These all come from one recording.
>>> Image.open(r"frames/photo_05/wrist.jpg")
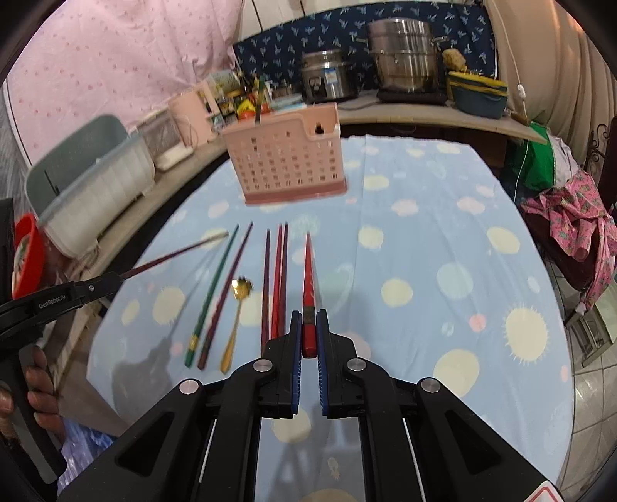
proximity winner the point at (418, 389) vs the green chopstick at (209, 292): the point at (418, 389)
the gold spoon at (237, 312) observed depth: 266 mm
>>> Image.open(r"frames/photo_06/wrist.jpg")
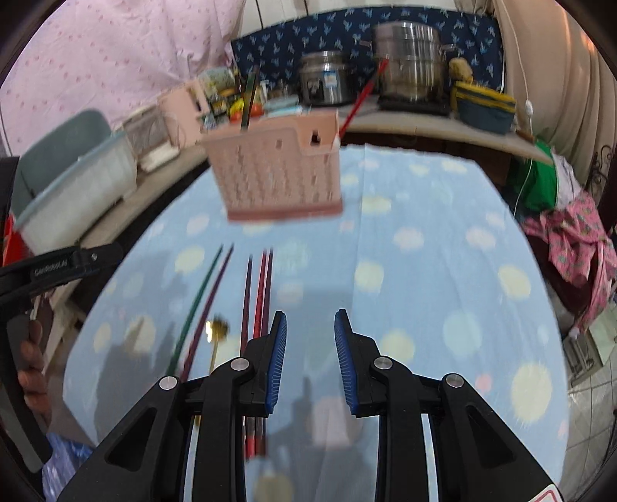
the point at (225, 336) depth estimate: 232 mm
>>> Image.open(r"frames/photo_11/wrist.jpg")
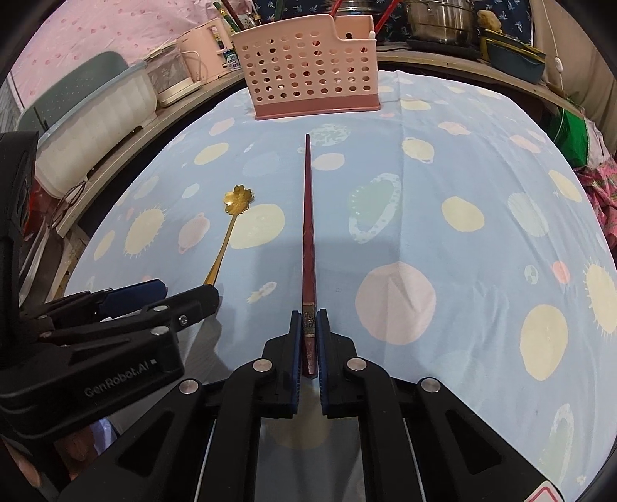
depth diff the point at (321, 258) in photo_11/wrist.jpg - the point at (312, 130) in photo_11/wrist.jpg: -101 mm
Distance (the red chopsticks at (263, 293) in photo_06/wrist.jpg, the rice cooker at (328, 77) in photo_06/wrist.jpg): 925 mm
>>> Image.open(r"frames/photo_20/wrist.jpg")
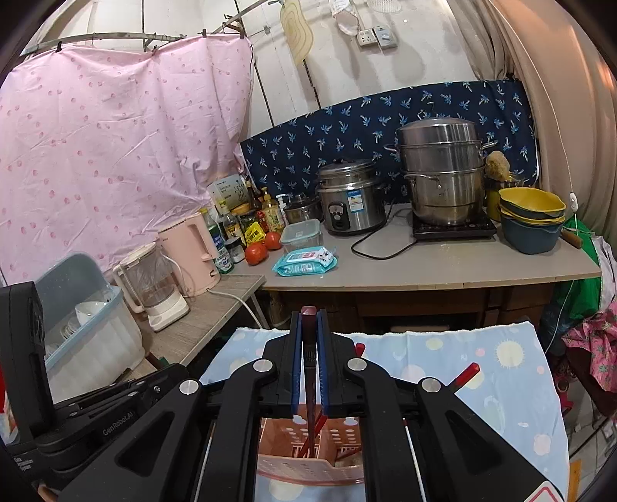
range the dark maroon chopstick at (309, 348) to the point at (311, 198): 1052 mm
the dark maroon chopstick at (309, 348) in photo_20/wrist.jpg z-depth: 112 mm
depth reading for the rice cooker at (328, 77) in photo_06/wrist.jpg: 759 mm
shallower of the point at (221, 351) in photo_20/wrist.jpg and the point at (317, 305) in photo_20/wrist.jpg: the point at (221, 351) in photo_20/wrist.jpg
